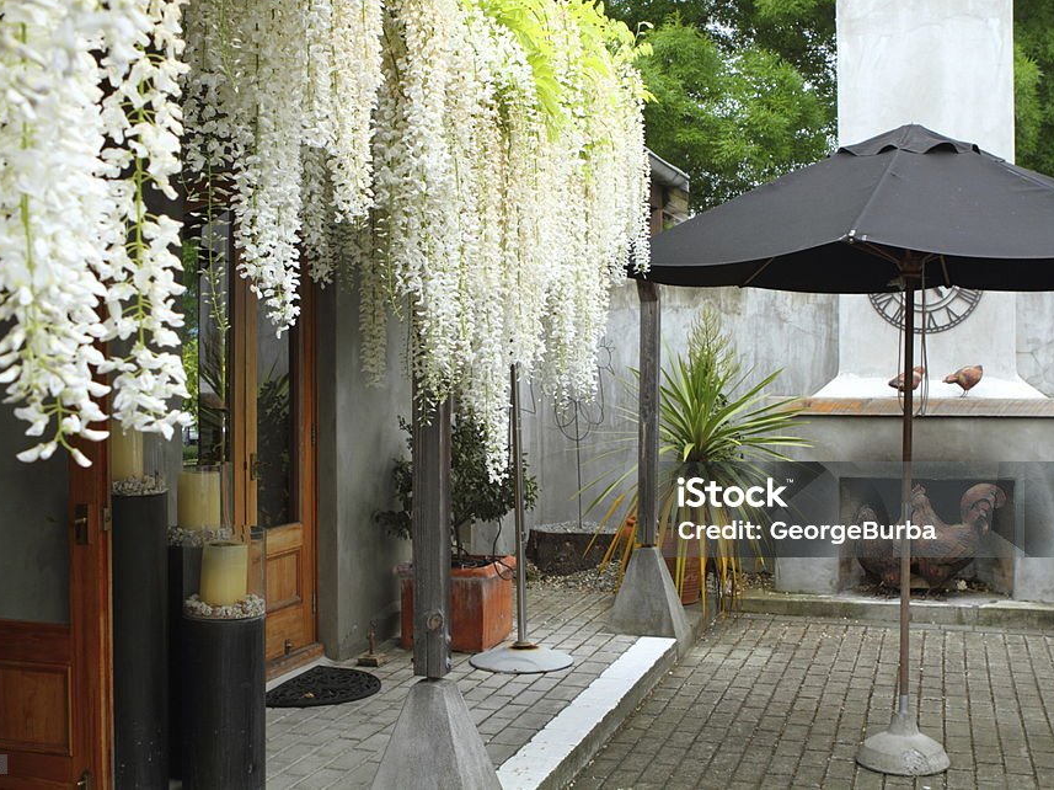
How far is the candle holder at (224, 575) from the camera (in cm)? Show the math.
Opposite edges: (183, 601), (264, 601)
Physical size ~ 21.2 cm
Size in pixels = 264 - 183 = 81 px
Focal length ~ 1180 px
Depth = focal length * physical size / size in pixels = 1180 * 21.2 / 81 = 308.8 cm
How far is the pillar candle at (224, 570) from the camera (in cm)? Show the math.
Opposite edges: (222, 541), (222, 606)
Physical size ~ 16.9 cm
Size in pixels = 606 - 541 = 65 px
Depth = focal length * physical size / size in pixels = 1180 * 16.9 / 65 = 306.8 cm
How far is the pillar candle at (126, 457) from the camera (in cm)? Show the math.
Opposite edges: (115, 426), (117, 481)
Physical size ~ 13.9 cm
Size in pixels = sqrt((117 - 115)**2 + (481 - 426)**2) = 55 px
Depth = focal length * physical size / size in pixels = 1180 * 13.9 / 55 = 298.2 cm
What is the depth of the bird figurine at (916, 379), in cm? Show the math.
Opposite edges: (888, 385), (924, 370)
Physical size ~ 22.7 cm
Size in pixels = sqrt((924 - 888)**2 + (385 - 370)**2) = 39 px
Depth = focal length * physical size / size in pixels = 1180 * 22.7 / 39 = 686.8 cm
